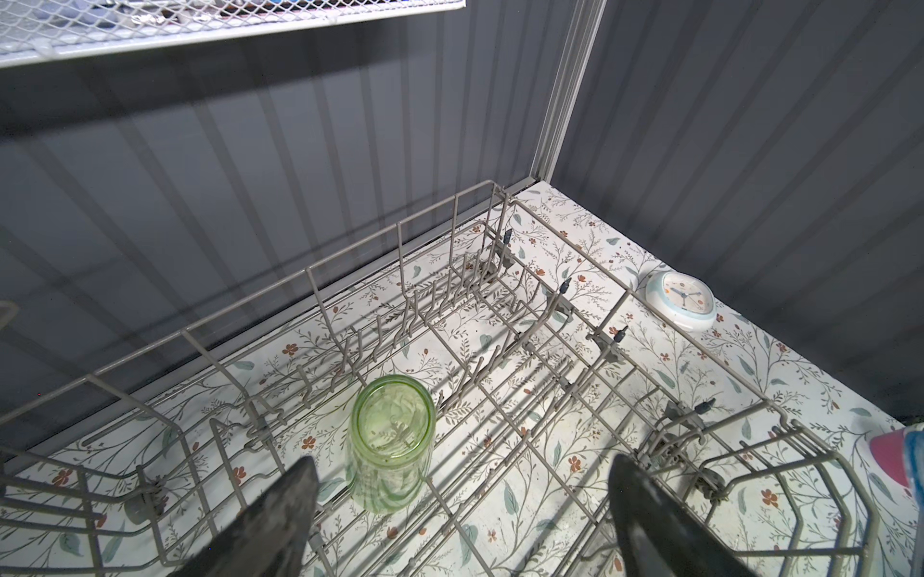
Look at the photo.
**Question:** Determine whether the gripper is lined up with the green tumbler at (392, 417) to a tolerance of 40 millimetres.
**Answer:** nope

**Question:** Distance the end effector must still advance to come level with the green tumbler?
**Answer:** about 106 millimetres

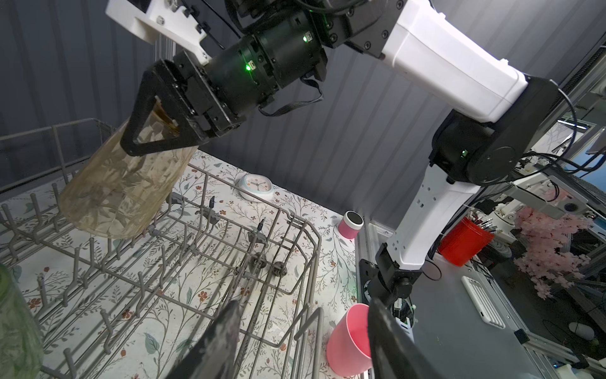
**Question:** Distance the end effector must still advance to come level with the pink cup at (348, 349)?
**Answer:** about 130 millimetres

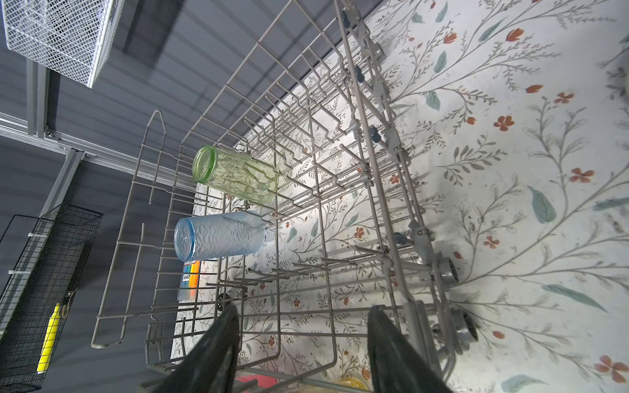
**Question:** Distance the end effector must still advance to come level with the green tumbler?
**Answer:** about 278 millimetres

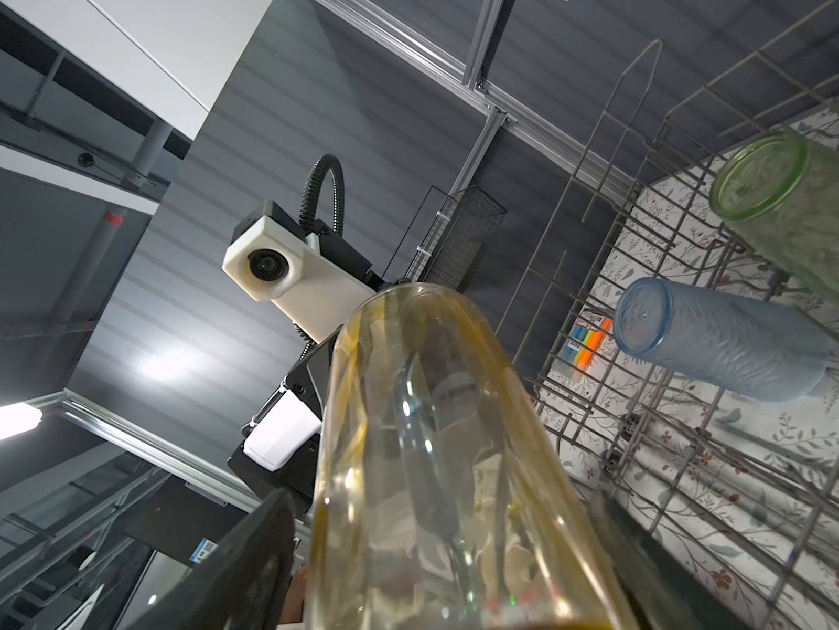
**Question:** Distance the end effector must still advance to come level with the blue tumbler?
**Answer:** about 174 millimetres

